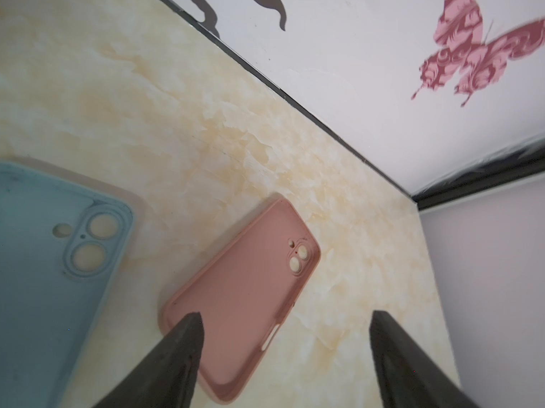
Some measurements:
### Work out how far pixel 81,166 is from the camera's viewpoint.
~15.6 cm

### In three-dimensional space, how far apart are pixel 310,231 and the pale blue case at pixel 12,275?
~22.3 cm

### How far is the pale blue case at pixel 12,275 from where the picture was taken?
~12.5 cm

